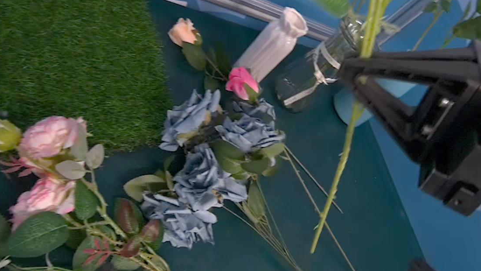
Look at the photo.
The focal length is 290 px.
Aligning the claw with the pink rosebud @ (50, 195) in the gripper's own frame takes 20.3cm left and 11.8cm down.
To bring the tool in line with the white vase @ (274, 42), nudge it right.
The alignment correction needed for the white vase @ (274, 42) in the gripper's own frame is 2.1cm right and 5.4cm down.
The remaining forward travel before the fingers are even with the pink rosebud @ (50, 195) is 15.0cm.
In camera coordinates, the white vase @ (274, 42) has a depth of 47.7cm.
